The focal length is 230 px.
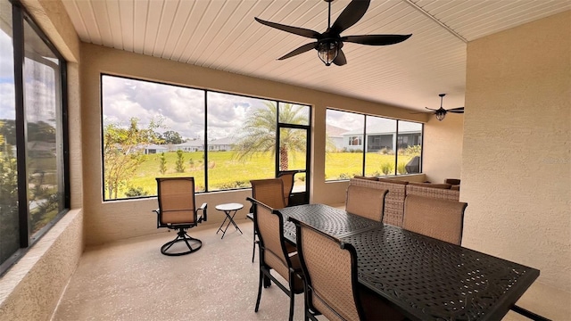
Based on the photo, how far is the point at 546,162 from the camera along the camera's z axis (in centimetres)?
244

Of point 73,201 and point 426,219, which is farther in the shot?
point 73,201

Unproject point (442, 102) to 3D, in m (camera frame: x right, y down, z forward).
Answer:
(4.50, -1.64, 6.55)

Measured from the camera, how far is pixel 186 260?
9.61 feet

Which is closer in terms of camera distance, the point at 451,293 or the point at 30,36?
the point at 451,293

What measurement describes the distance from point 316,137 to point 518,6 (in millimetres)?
3818

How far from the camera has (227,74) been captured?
4.32 m

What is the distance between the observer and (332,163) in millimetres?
6117

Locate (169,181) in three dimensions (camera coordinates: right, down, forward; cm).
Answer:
(-167, 30, 330)

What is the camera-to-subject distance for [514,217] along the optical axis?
8.61ft

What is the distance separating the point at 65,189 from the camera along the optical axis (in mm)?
2857

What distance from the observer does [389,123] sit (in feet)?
25.4

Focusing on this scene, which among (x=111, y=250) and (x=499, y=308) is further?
(x=111, y=250)

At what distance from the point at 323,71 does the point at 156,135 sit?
10.2 ft

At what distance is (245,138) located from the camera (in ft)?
15.9

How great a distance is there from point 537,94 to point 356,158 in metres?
4.42

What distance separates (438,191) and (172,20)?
13.6 ft

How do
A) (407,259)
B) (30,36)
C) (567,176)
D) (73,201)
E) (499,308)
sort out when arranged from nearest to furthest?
(499,308)
(407,259)
(30,36)
(567,176)
(73,201)

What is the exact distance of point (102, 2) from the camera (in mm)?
2271

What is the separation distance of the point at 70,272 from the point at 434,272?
134 inches

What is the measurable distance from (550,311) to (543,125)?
5.96 feet

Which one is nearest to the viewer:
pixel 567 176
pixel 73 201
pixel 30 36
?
pixel 30 36

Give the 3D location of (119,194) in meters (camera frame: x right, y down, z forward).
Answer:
(-2.61, 0.54, 3.62)
